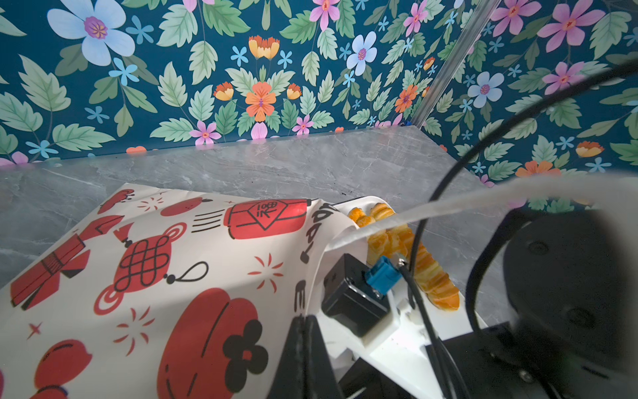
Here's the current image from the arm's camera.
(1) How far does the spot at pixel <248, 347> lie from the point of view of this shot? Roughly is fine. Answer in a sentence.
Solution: The spot at pixel <248, 347> sits about 0.12 metres away.
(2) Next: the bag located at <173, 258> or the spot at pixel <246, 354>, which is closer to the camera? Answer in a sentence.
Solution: It's the spot at pixel <246, 354>.
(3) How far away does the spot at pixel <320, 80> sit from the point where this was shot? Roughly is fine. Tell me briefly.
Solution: Maybe 0.53 metres.
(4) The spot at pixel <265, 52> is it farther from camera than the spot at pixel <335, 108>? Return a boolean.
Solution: false
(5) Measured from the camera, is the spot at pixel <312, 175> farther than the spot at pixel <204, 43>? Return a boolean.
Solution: true
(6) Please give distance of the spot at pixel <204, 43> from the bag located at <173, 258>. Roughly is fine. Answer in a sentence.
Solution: It's about 0.37 metres.
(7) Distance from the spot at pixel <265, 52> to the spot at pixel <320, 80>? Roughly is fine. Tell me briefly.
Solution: Around 0.15 metres.
